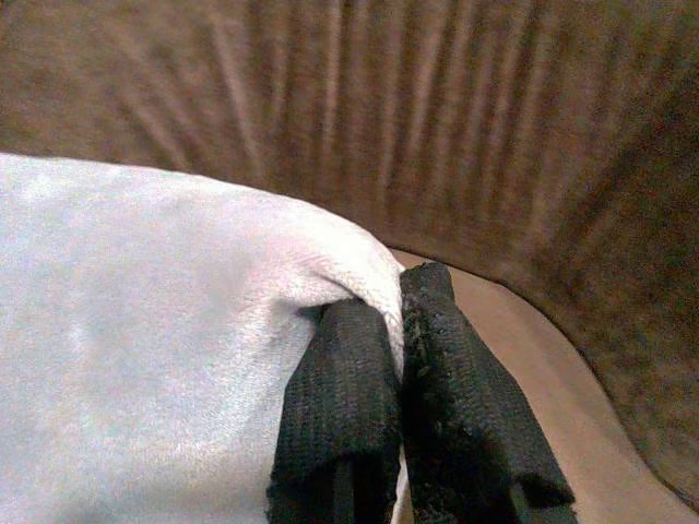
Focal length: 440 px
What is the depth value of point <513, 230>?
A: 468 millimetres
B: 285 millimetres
A
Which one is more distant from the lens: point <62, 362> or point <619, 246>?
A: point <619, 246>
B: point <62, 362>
A
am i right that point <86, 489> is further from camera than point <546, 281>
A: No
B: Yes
A
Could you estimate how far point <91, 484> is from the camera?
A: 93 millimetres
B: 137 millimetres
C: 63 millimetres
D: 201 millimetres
A
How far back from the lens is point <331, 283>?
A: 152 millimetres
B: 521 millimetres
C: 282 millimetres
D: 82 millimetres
D
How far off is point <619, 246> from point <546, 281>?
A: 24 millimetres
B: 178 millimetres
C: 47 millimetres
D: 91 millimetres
D
